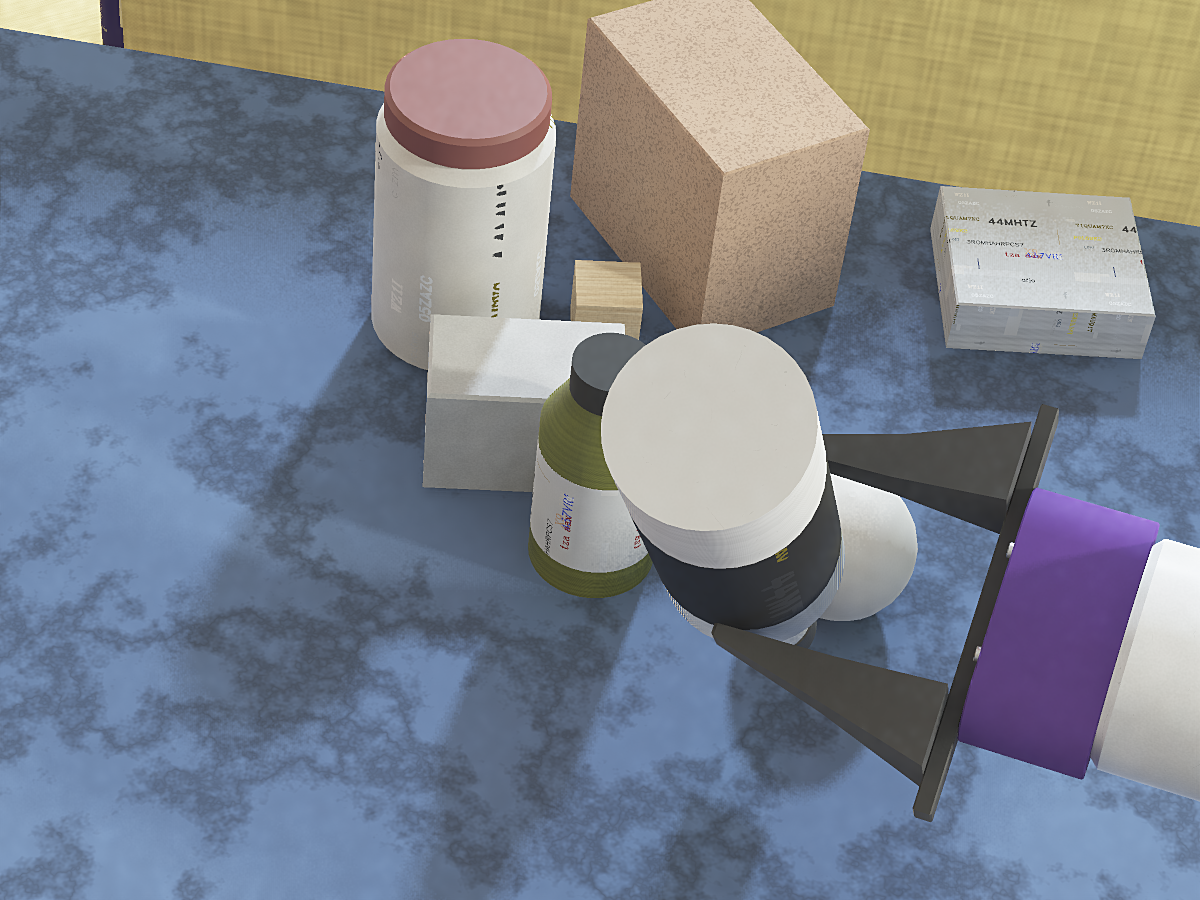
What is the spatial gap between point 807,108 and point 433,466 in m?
0.208

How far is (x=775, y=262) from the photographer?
1065mm

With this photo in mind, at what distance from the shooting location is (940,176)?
162.1 cm

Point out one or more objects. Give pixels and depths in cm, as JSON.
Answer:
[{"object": "box", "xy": [1040, 273], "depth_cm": 109.4}]

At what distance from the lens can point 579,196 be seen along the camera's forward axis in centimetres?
113.3

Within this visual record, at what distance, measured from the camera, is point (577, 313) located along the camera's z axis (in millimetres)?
1060

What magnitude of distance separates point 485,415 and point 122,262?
19.8cm

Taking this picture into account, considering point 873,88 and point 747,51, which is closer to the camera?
point 747,51

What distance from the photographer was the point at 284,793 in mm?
913

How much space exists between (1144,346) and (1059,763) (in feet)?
1.151

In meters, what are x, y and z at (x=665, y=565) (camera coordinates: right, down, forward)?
(0.019, 0.034, 0.771)

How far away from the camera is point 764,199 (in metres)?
1.033

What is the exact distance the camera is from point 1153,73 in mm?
1541

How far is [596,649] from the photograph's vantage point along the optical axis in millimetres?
969

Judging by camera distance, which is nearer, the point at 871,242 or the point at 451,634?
the point at 451,634

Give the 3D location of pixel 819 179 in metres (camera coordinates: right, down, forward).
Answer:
(0.088, -0.108, 1.042)

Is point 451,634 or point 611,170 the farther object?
point 611,170

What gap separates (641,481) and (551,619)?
26.9cm
